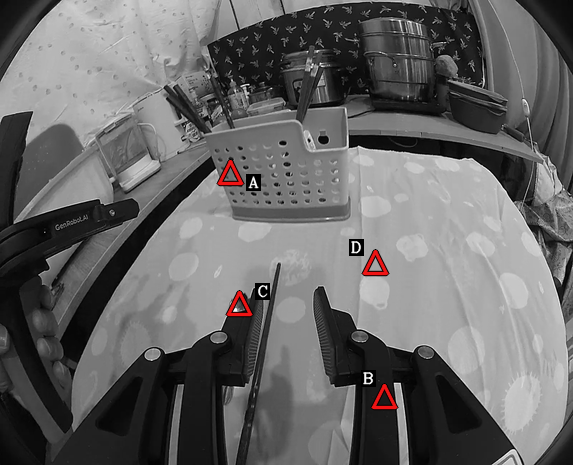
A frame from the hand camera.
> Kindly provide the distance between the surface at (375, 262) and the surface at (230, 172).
About 220 mm apart.
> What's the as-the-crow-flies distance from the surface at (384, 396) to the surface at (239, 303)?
Best guess: 199 mm.
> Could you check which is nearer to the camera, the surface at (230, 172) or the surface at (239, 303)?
The surface at (239, 303) is the nearer one.
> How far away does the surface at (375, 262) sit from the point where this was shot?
Its depth is about 239 mm.
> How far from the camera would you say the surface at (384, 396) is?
Somewhere near 48 mm.
